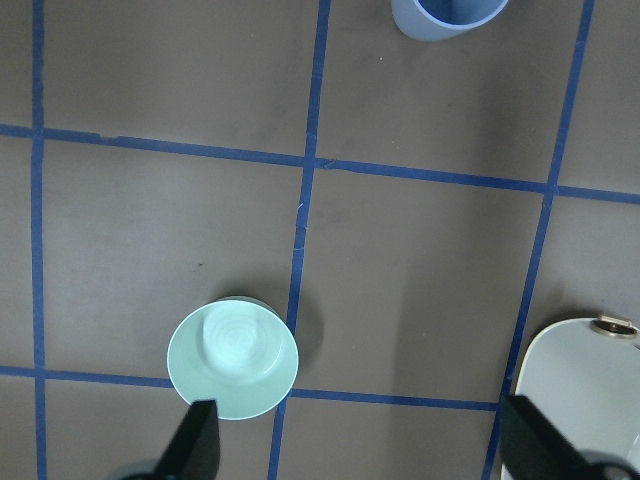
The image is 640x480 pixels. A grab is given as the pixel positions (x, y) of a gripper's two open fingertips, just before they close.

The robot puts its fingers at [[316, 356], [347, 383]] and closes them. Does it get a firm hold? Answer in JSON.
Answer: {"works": false, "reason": "misses"}

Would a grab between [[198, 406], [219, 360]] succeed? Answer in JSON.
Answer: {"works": true}

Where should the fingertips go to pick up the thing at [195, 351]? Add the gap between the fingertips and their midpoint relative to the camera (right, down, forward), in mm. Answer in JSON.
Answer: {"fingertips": [[272, 356], [305, 364]], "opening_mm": 35, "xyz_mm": [-33, 121, 467]}

